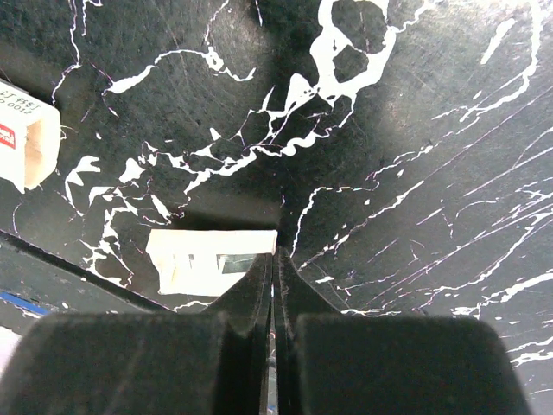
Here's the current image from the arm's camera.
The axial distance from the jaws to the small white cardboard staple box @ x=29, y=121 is 11 millimeters.
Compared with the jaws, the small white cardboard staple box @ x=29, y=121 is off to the left.
